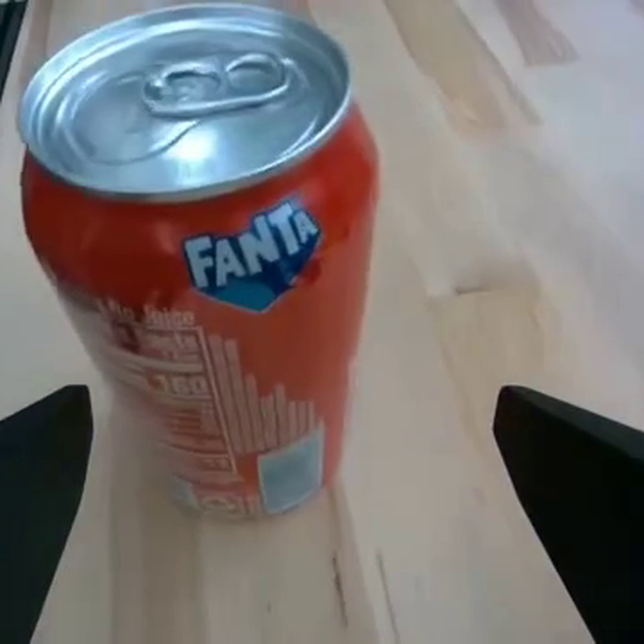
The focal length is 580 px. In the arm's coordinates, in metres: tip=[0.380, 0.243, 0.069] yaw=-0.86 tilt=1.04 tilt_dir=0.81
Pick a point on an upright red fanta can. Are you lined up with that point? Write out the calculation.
Upright red fanta can: at (204, 269)
Spot straight below the gripper: (330, 543)
Error right in the image ≈ -0.012 m
Error up in the image ≈ 0.005 m
Image right, in the arm's axes = (cos(yaw), sin(yaw)) = (cos(-0.86), sin(-0.86)) = (0.652, -0.758)
Image up, in the arm's axes = (-sin(yaw), cos(yaw)) = (0.758, 0.652)
Move = error right · image right + error up · image up = -0.012 · (0.652, -0.758) + 0.005 · (0.758, 0.652) = (-0.004, 0.012) m
Target = tip + move = (0.380, 0.243) + (-0.004, 0.012) = (0.376, 0.255) m
Length of the move = √((-0.004)² + 0.012²) = 0.013 m
Lined up (within 0.02 m)? 0.013 < 0.02, so yes
